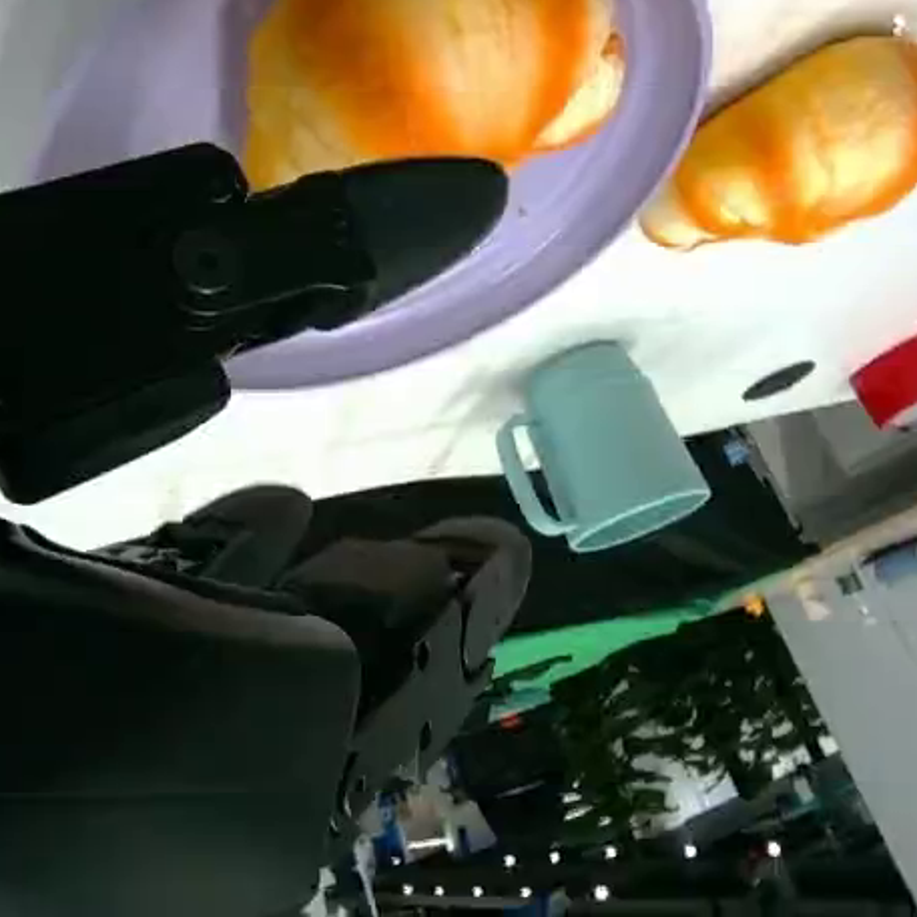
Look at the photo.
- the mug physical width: 3.6 in
